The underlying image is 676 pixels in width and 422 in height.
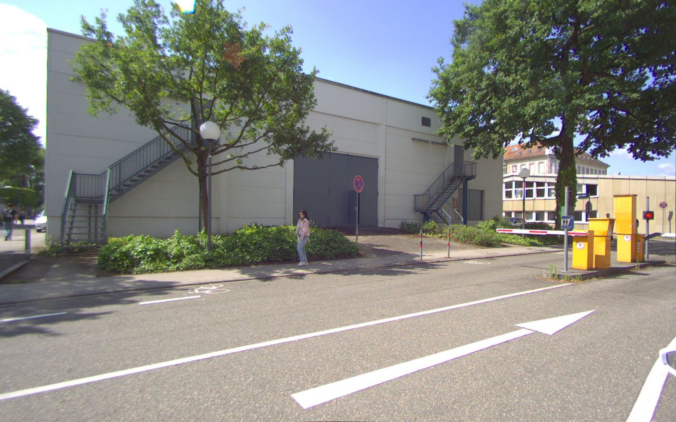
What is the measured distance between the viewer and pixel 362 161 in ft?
69.2

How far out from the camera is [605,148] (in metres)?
22.4

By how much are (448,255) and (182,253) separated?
8877 mm

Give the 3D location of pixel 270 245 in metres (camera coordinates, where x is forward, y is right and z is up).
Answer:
(10.50, -2.14, -0.92)

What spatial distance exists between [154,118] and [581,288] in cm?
1092

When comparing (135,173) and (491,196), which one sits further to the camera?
(491,196)

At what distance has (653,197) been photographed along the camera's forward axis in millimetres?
30155

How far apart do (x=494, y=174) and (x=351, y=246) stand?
20268mm

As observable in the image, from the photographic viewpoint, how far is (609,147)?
74.8ft

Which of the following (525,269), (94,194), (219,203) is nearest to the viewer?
(525,269)

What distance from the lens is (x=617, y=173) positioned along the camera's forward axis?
3228 cm

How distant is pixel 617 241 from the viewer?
439 inches

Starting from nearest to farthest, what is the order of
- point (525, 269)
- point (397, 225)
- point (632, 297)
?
1. point (632, 297)
2. point (525, 269)
3. point (397, 225)

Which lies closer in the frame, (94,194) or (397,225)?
(94,194)

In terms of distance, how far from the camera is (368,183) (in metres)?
21.3

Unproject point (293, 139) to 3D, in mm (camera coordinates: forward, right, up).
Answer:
(11711, -1594, 2399)

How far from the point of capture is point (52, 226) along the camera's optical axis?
13.0m

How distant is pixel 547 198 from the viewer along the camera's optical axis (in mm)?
37689

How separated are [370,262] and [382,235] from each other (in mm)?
6508

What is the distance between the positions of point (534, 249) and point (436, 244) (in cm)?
435

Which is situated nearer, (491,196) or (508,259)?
(508,259)

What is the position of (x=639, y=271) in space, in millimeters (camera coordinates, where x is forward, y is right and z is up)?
(9203, 7933, -1488)

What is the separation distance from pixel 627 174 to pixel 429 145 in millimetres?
21440
